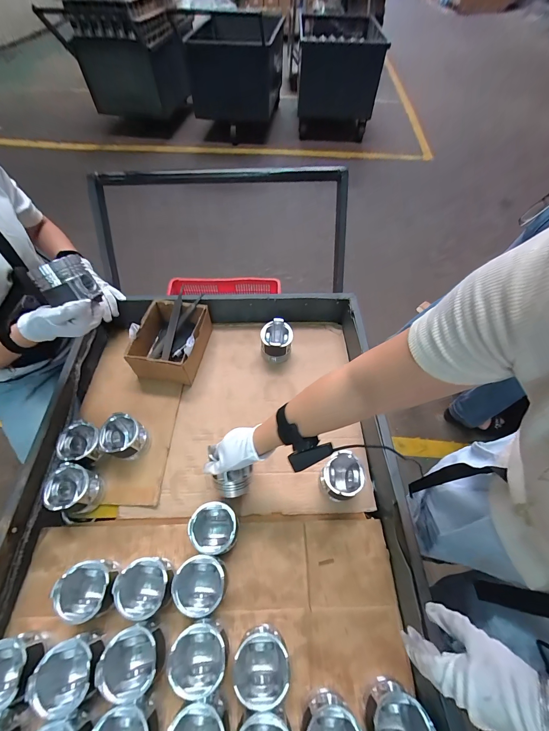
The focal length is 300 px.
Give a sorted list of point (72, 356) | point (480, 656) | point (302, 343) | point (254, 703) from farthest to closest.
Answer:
1. point (302, 343)
2. point (72, 356)
3. point (254, 703)
4. point (480, 656)

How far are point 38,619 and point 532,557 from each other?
770 millimetres

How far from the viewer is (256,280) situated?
5.976ft

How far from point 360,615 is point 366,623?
1.3 cm

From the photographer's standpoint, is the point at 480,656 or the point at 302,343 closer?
the point at 480,656

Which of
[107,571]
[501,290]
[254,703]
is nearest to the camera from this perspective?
[501,290]

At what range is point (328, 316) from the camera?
3.040ft

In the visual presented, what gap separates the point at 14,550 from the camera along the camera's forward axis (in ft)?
1.714

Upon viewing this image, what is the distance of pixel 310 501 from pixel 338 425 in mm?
289

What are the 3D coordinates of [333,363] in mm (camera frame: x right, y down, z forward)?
(155, -4, 784)

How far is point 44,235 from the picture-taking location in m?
0.810

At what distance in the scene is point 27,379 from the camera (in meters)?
0.818

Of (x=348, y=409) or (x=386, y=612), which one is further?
(x=386, y=612)

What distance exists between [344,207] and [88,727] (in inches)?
45.97

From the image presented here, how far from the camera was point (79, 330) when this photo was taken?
524 millimetres

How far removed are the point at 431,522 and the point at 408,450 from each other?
0.835 metres

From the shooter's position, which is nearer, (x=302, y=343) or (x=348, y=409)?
(x=348, y=409)

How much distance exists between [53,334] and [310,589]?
65.2cm

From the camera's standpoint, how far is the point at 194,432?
0.709 metres

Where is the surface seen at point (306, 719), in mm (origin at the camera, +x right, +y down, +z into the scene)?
(46, 507, 425)

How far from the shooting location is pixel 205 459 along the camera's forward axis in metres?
0.684

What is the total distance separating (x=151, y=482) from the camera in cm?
64.5

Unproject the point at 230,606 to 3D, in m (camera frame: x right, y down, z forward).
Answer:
(-0.079, 0.435, 0.536)
